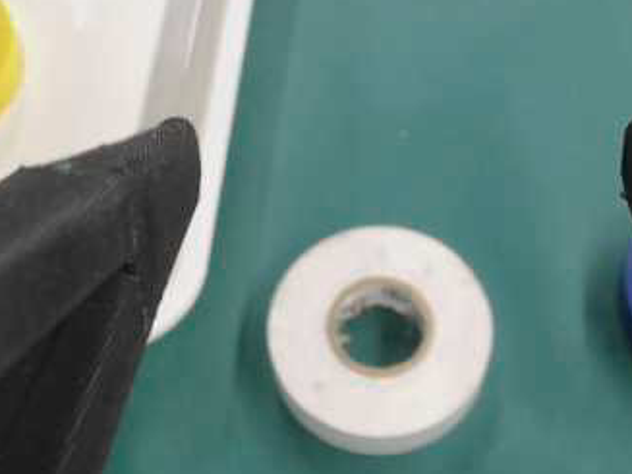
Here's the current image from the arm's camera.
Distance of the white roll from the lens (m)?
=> 0.40 metres
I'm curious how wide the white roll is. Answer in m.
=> 0.08 metres
